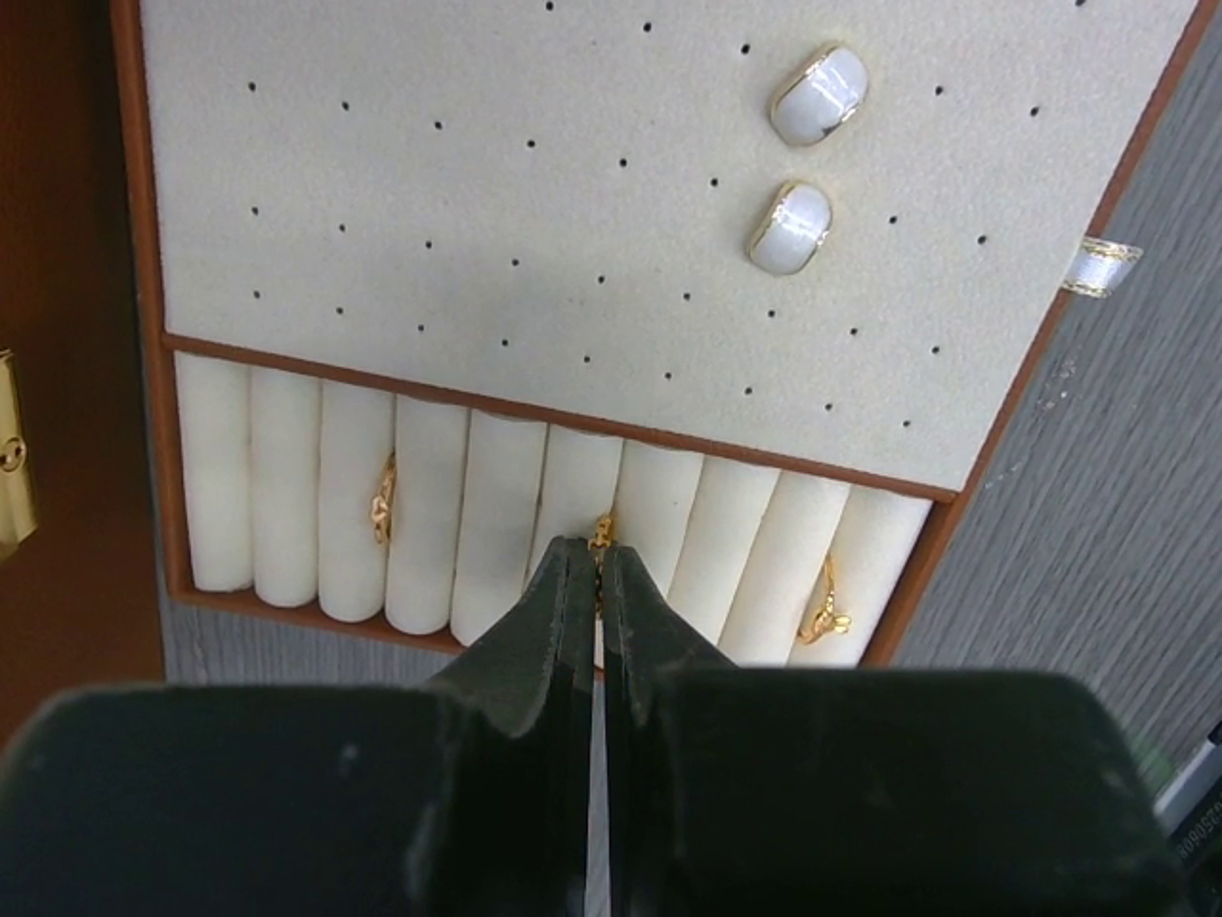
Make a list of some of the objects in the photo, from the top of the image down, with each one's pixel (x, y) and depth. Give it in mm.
- white gold earring: [833, 85]; 104 mm
- white gold earring: [797, 222]; 113 mm
- white jewelry tray: [358, 503]; 151 mm
- brown wooden box: [942, 522]; 143 mm

